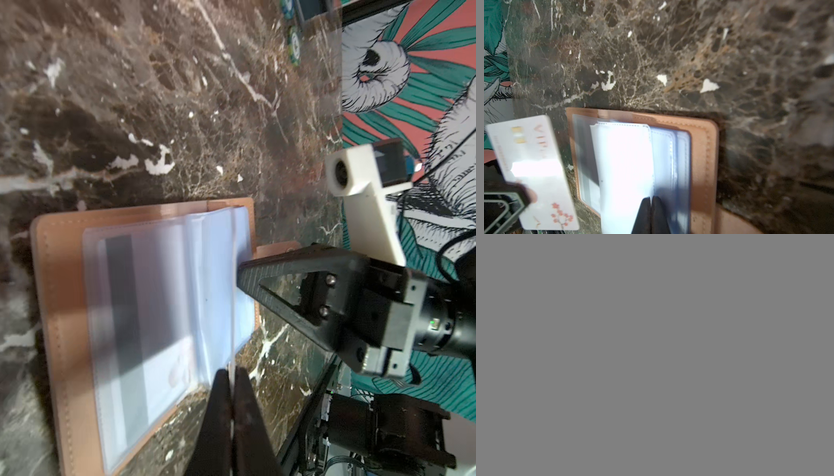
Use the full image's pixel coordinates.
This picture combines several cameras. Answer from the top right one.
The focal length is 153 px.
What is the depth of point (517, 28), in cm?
33.5
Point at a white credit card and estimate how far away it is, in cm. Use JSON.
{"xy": [534, 165], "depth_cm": 11.2}
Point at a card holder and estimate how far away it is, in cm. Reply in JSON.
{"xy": [704, 161], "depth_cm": 7.2}
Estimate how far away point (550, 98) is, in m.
0.23
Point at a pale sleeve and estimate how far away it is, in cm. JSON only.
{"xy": [626, 161], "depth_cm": 10.6}
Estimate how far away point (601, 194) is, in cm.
13.1
